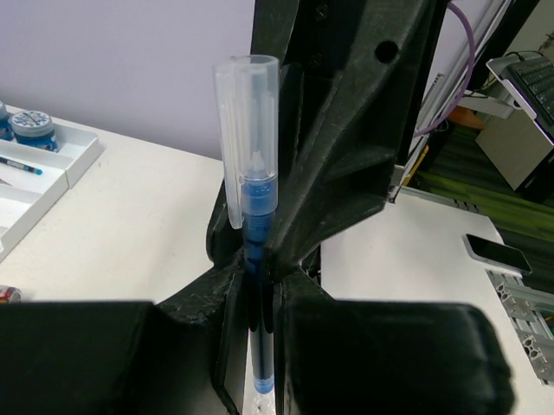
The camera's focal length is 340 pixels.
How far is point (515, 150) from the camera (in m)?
2.979
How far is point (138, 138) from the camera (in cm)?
82.3
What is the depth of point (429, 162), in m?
2.769
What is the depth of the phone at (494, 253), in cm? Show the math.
Real span ≈ 15.5 cm
Edge pixels: (465, 244), (529, 264)
Apparent span = √((529 - 465)² + (264 - 244)²) = 67 px
Depth = focal length × real span / apparent span = 340 × 15.5 / 67 = 78.7 cm
